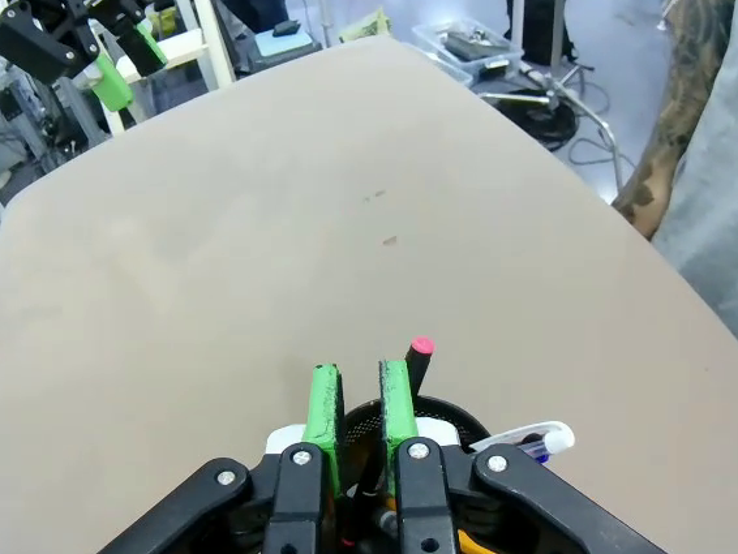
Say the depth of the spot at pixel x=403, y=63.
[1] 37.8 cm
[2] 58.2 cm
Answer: [2] 58.2 cm
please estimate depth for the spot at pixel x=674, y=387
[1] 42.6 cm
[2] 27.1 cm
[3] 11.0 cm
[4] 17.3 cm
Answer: [2] 27.1 cm
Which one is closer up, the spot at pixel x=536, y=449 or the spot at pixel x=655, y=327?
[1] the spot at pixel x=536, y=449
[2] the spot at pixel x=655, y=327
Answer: [1] the spot at pixel x=536, y=449
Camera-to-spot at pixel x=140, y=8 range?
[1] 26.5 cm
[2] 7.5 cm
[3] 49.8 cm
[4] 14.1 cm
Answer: [1] 26.5 cm
